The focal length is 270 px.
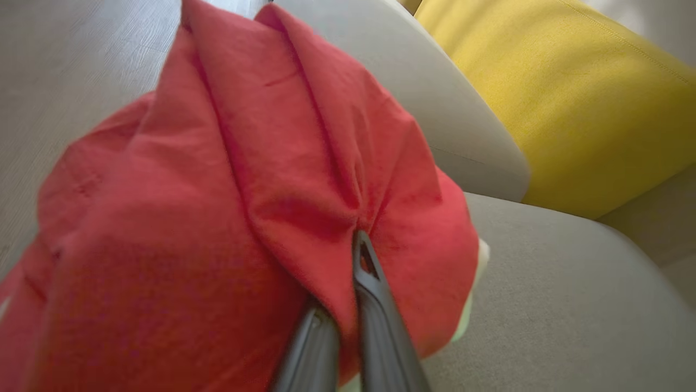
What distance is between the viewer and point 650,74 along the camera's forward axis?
1.770 feet

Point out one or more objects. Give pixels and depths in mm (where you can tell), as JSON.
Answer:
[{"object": "yellow cushion", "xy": [544, 97], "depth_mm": 698}, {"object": "seat", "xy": [571, 305]}]

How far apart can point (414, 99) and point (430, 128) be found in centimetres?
6.5

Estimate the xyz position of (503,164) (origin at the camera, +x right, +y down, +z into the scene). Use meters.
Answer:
(0.342, -0.067, 0.587)

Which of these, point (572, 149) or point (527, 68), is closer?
point (572, 149)

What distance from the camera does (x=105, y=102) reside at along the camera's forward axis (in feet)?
2.20

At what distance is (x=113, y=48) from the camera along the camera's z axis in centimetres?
80.9

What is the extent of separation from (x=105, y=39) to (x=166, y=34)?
0.19 metres

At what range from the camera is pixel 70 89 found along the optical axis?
0.65 m

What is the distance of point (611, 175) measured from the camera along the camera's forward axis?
23.14 inches

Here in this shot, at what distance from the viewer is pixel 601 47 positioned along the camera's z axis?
62.6 cm

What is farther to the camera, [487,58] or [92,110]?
[487,58]

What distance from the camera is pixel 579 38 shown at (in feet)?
2.20

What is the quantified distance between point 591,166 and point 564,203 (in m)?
0.11

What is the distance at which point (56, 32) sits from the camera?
75.3 centimetres

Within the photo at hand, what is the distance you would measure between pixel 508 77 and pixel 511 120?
0.493 ft

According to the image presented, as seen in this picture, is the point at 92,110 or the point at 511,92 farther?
the point at 511,92

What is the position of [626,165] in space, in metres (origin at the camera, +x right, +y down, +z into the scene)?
(0.610, -0.065, 0.571)
